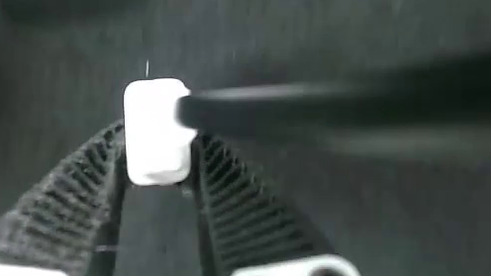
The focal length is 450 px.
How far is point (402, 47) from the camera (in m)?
0.147
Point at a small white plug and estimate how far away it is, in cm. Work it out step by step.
Position in the image: (156, 124)
Opposite edges: (158, 79), (162, 185)
Size in the image = √((162 - 158)² + (185 - 79)²) = 106 px
Physical size ≈ 2.8 cm
Depth = focal length × physical size / size in the image = 450 × 2.8 / 106 = 11.9 cm
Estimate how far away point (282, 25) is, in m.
0.148
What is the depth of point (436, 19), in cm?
14.6
